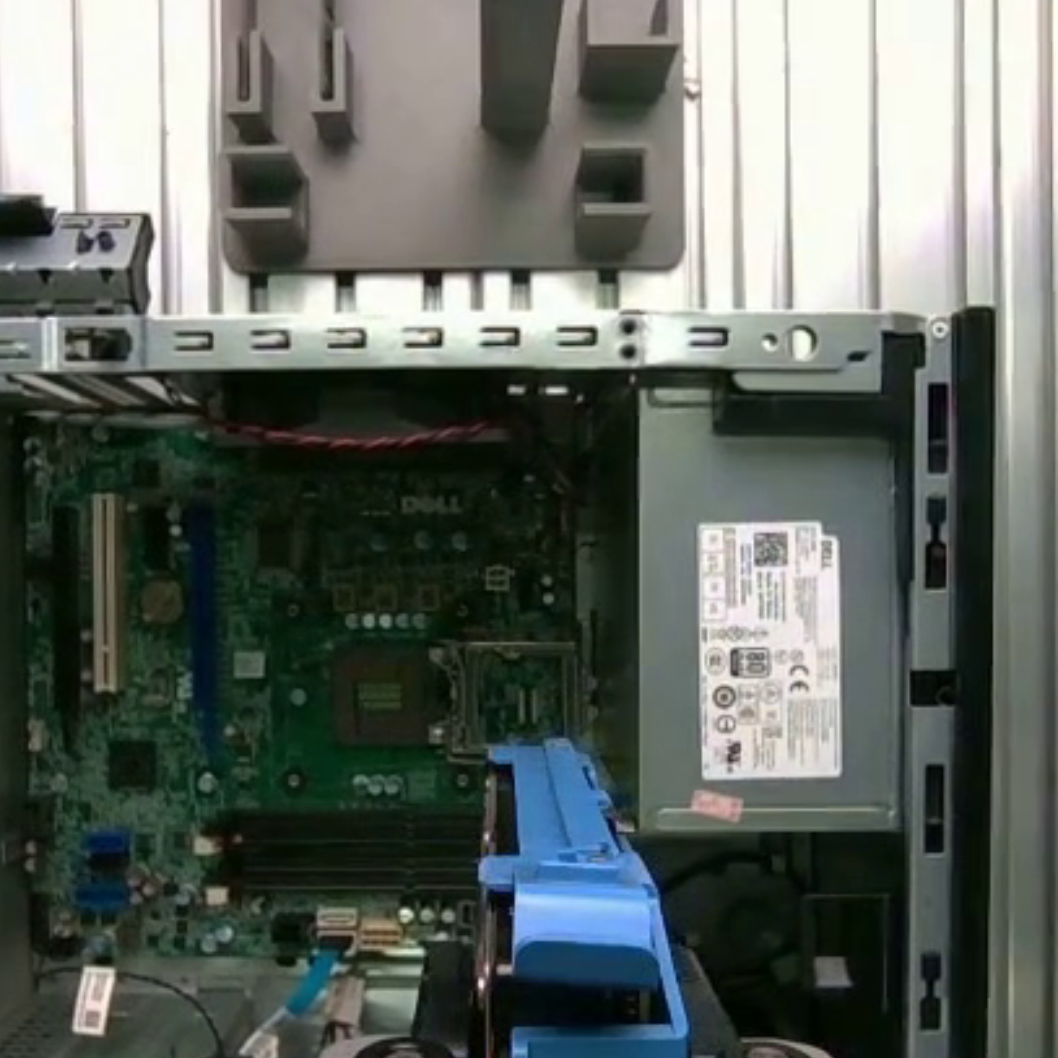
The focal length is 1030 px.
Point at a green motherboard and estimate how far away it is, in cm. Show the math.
Location: (339, 661)
Edge pixels: (29, 691), (583, 691)
Apparent size = 583 − 29 = 554 px
Physical size ≈ 24.4 cm
Distance = focal length × physical size / apparent size = 1030 × 24.4 / 554 = 45.4 cm
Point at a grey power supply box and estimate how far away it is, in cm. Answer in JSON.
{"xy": [770, 635], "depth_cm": 31.1}
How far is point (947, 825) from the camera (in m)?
0.302
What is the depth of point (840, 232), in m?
0.465
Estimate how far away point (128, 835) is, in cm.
45.3
